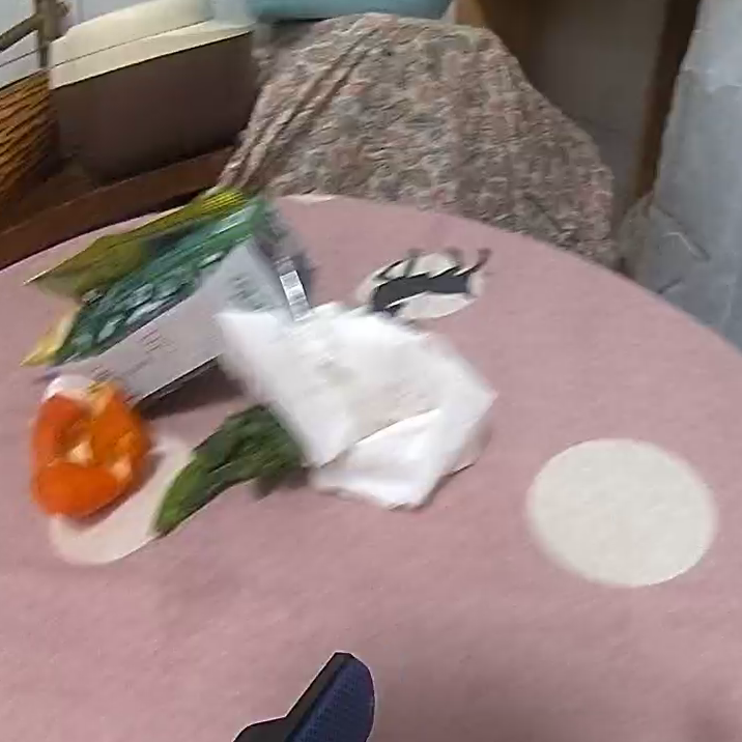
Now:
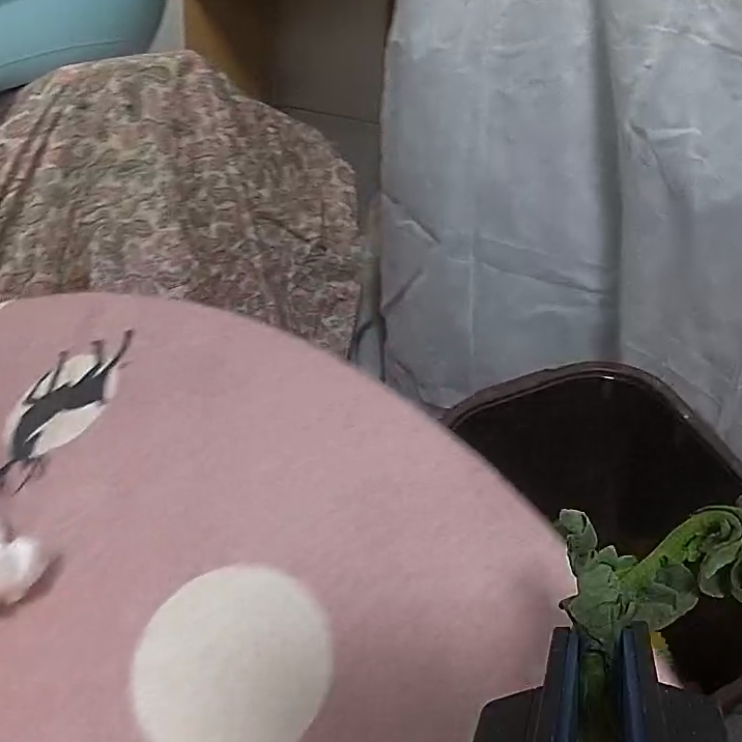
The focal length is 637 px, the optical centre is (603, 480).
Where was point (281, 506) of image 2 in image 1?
[662, 408]
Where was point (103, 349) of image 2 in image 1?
[460, 256]
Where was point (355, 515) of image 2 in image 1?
[724, 429]
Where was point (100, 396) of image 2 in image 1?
[464, 290]
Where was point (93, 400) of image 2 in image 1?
[458, 292]
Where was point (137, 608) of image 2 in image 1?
[531, 452]
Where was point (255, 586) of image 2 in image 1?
[645, 458]
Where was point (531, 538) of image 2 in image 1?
out of view
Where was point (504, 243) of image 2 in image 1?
out of view
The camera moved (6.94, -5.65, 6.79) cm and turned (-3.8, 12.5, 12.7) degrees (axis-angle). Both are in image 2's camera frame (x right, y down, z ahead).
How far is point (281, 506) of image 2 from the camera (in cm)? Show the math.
Match in image 1: (662, 408)
Lens distortion: too large to triangulate
Depth by eye ≈ 20.2 cm
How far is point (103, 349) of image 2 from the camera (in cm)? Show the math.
Match in image 1: (460, 256)
Lens distortion: too large to triangulate
Depth by eye ≈ 24.7 cm
